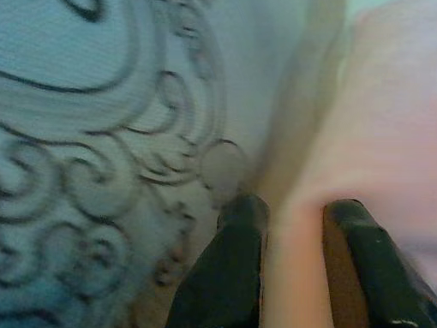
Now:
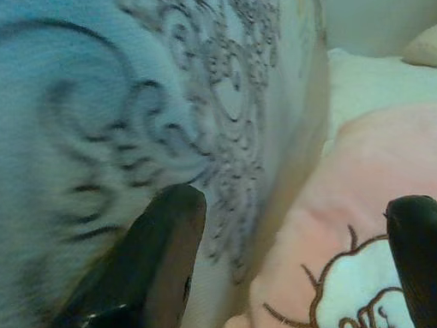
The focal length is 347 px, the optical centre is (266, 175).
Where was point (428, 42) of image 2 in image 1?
out of view
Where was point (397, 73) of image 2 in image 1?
out of view
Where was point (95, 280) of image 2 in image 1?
on the gripper
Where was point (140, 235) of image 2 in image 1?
on the gripper
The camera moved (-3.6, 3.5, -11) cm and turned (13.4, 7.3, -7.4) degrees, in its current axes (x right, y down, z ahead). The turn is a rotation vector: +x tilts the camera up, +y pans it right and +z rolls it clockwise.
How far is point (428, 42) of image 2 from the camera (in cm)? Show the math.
In image 1: out of view, so can't triangulate
Depth ≈ 94.8 cm
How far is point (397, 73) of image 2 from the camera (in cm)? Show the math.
In image 1: out of view, so can't triangulate
Depth ≈ 89.6 cm
